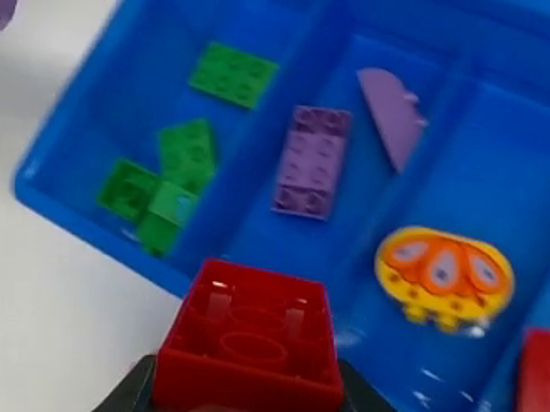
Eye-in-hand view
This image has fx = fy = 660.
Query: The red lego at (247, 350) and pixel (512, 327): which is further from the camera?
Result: pixel (512, 327)
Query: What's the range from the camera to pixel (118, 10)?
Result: 0.362 meters
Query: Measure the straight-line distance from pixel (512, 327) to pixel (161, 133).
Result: 0.227 meters
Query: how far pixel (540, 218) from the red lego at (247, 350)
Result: 0.260 meters
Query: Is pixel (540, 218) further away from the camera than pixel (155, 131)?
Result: no
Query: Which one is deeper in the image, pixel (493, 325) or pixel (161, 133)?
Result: pixel (161, 133)
